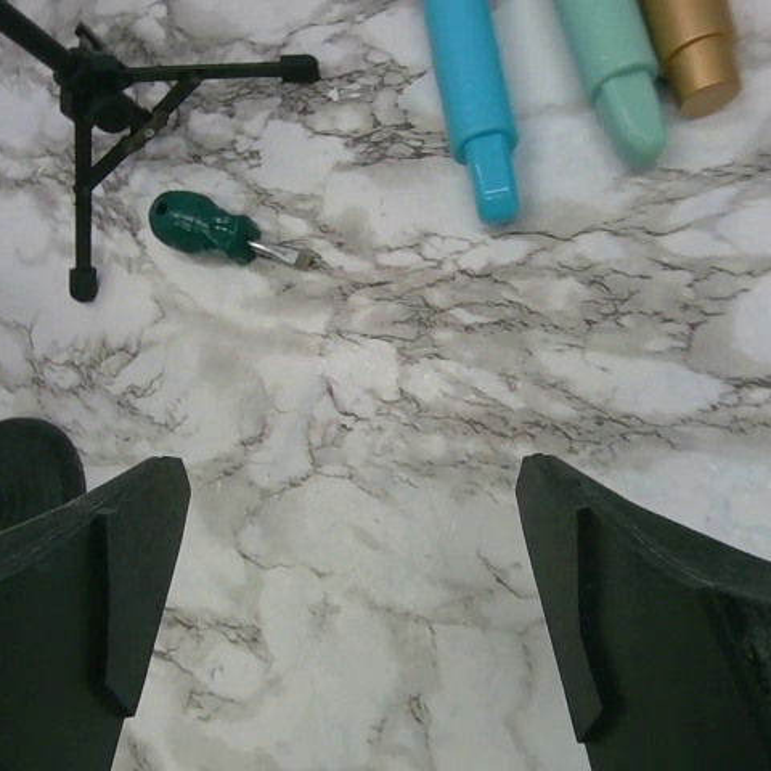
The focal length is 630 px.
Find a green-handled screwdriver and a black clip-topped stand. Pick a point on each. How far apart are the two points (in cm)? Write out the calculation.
Green-handled screwdriver: pixel (188, 224), depth ≈ 33.7 cm
Black clip-topped stand: pixel (92, 79), depth ≈ 33.1 cm
Gap in the image plane ≈ 9.1 cm
Depth gap = 33.7 - 33.1 = 0.6 cm
Distance = √(gap in the image plane² + depth gap²) = √(9.1² + 0.6²) = 9.1 cm
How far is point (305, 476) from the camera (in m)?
0.32
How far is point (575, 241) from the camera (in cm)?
28.7
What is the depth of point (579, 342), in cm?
27.9
